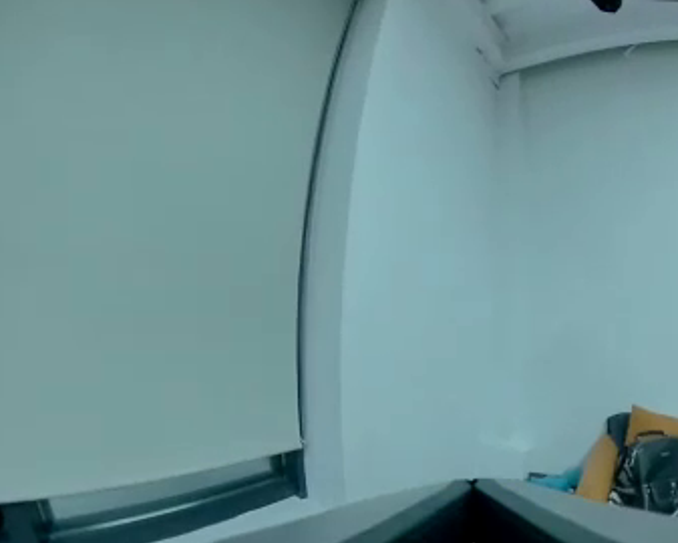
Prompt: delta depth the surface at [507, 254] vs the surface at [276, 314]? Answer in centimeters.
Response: The surface at [507, 254] is 46.4cm farther back.

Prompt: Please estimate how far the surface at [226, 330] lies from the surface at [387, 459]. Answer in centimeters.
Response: Looks like 67.4cm.

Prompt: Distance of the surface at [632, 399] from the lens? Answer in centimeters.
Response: 85.1cm from the camera.

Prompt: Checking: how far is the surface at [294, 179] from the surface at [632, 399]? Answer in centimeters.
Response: I'd say 170.0cm.

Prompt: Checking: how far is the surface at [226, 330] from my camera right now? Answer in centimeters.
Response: Close to 92.1cm.

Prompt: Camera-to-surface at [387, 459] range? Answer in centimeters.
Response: The depth is 94.1cm.

